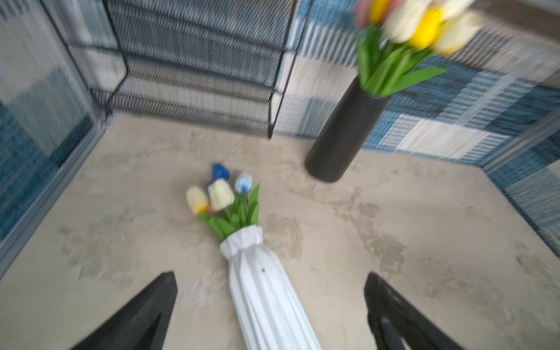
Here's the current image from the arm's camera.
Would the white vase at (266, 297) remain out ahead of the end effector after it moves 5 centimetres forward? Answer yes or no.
Yes
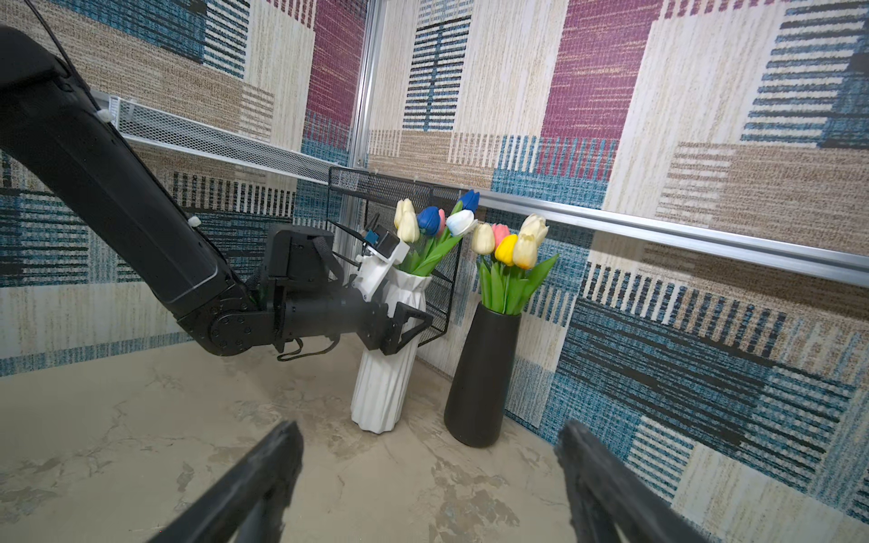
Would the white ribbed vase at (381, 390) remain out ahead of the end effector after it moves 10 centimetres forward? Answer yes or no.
Yes
